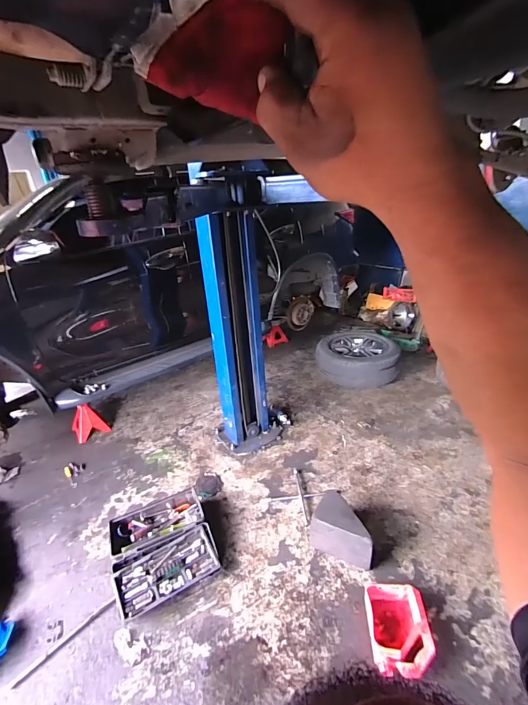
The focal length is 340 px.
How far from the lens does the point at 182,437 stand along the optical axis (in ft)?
8.07

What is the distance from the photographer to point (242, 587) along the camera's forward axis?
4.846 ft

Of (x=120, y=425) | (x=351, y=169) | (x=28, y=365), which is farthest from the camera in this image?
(x=120, y=425)

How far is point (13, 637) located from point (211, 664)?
0.84 meters

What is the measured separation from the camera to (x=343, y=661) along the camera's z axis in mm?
1221

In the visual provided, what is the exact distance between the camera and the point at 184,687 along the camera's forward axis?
1187mm

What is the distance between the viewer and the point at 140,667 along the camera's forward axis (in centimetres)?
124.4

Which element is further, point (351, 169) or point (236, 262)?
point (236, 262)

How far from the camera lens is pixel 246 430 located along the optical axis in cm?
233.8

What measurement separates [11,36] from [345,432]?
7.694 ft

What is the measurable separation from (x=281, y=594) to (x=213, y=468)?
2.768 ft

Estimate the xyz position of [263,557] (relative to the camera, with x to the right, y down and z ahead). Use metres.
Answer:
(-0.004, 0.962, 1.594)

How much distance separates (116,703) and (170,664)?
7.49 inches

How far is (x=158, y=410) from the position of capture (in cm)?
281.1

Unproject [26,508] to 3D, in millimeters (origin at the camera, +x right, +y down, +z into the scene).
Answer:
(-1393, 912, 1991)

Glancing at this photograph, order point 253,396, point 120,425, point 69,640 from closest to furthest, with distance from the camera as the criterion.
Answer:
point 69,640 → point 253,396 → point 120,425

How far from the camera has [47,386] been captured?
2063 millimetres

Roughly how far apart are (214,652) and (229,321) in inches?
59.11

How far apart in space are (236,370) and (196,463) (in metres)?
0.66

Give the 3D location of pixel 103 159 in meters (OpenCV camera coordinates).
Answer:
(-0.284, -0.340, 0.600)

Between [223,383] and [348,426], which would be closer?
[223,383]

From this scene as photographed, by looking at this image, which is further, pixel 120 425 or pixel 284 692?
pixel 120 425

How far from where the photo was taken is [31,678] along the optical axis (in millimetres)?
1241
